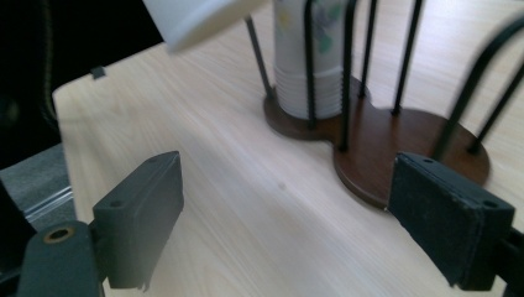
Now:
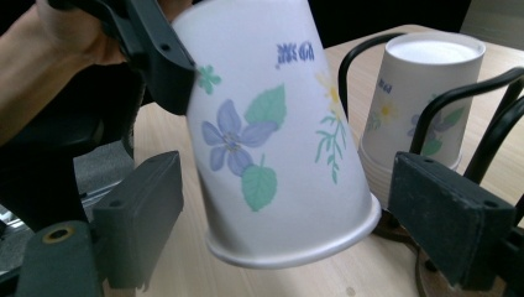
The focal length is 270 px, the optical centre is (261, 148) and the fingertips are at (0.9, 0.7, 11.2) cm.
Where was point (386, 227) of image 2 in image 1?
[305, 130]
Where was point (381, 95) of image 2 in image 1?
[277, 6]
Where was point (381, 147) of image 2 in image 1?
[286, 56]
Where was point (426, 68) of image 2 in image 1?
out of view
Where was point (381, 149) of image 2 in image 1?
[286, 57]
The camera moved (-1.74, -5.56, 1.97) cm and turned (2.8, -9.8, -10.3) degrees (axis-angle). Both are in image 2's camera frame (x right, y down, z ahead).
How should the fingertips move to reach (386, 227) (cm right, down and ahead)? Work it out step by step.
Match in image 1: (305, 130)
Lens distortion: small
With the camera's turn undone = (305, 130) rotated by (-2.8, 9.8, 10.3) degrees = (355, 155)
Shift in y = 155 − 227 = -72 px
Pixels from centre = 155 − 148 = 7 px
Depth = (focal length × move down − pixels from centre × move ahead) / shift = (270 × (-5.56) − 7 × 1.97) / (-72) = (-1501.2 − 13.79) / (-72) = -1514.99 / (-72) = 21.0 cm
Right of the camera = (x − centre x) × depth / focal length = (386 − 261) × 21.0 / 270 = 9.7 cm
Down from the camera = (y − centre y) × depth / focal length = (227 − 148) × 21.0 / 270 = 6.1 cm
Offset = (right, down, depth) − fingertips = (9.7, 6.1, 21.0) − (0.9, 0.7, 11.2) = (8.8, 5.4, 9.8) cm
Between the fingers? no
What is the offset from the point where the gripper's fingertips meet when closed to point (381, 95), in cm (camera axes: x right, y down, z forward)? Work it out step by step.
Match in image 1: (277, 6)
Lens distortion: small
With the camera's turn undone = (277, 6) rotated by (-2.8, 9.8, 10.3) degrees = (348, 27)
Shift in y = 27 − 95 = -68 px
Pixels from centre = 27 − 148 = -121 px
Depth = (focal length × move down − pixels from centre × move ahead) / shift = (270 × (-5.56) − (-121) × 1.97) / (-68) = (-1501.2 − (-238.37)) / (-68) = -1262.83 / (-68) = 18.6 cm
Right of the camera = (x − centre x) × depth / focal length = (381 − 261) × 18.6 / 270 = 8.3 cm
Down from the camera = (y − centre y) × depth / focal length = (95 − 148) × 18.6 / 270 = -3.7 cm
Offset = (right, down, depth) − fingertips = (8.3, -3.7, 18.6) − (0.9, 0.7, 11.2) = (7.4, -4.4, 7.4) cm
Between the fingers? no
